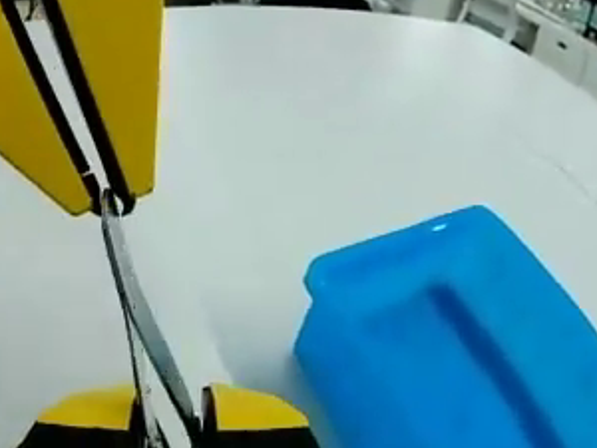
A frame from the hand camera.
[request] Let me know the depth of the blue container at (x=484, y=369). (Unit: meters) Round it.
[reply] About 0.20 m from the camera.
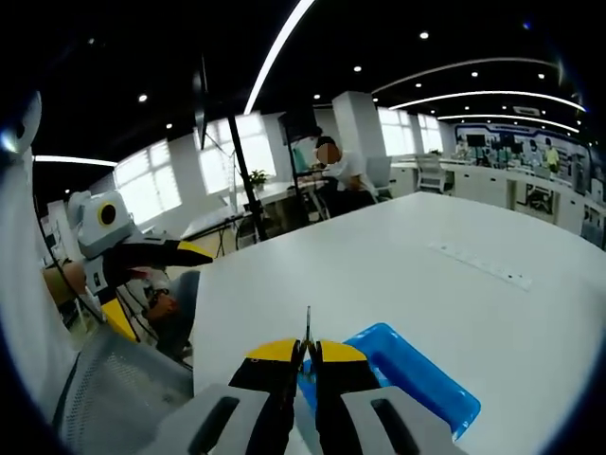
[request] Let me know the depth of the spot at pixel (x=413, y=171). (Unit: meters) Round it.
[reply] About 2.50 m from the camera.
